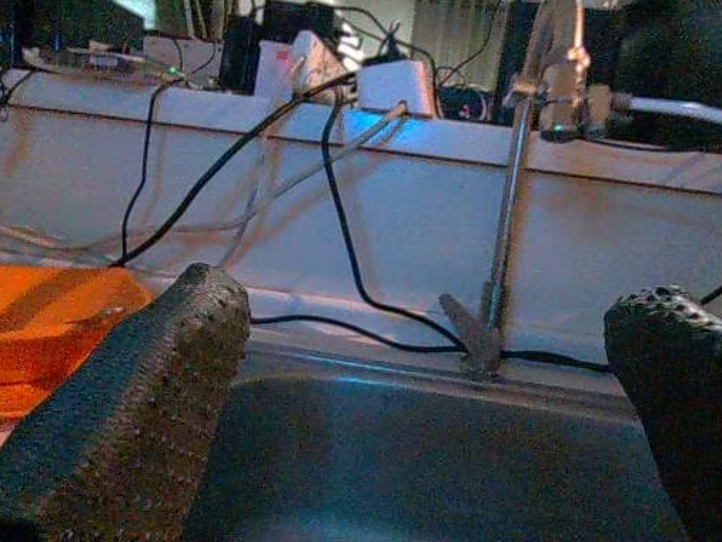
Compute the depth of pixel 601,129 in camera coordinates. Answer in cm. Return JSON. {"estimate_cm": 31.3}
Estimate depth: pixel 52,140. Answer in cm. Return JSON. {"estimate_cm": 58.7}
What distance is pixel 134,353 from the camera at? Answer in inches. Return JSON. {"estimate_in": 2.8}
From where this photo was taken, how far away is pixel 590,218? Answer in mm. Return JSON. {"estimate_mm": 526}
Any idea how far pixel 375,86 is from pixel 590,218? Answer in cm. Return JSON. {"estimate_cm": 23.4}
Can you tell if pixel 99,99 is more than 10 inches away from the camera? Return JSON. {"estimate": true}
